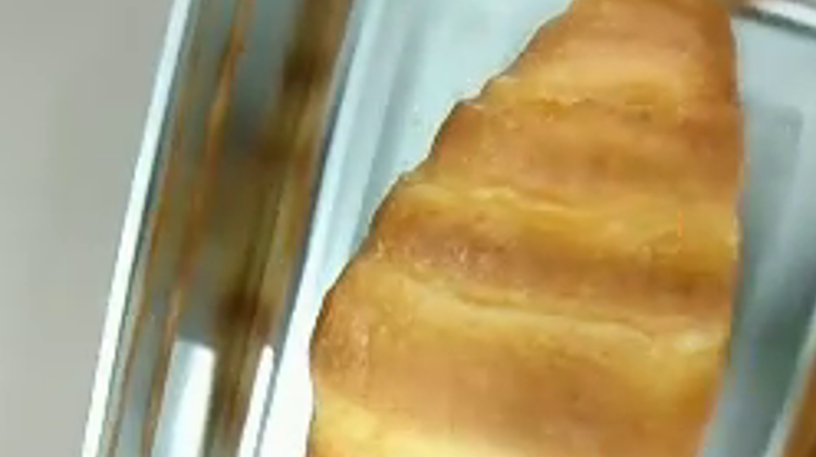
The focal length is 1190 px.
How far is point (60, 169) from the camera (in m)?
0.232
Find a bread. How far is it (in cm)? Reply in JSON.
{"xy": [521, 343], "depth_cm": 16.4}
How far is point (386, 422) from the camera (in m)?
0.171
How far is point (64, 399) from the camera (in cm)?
24.3
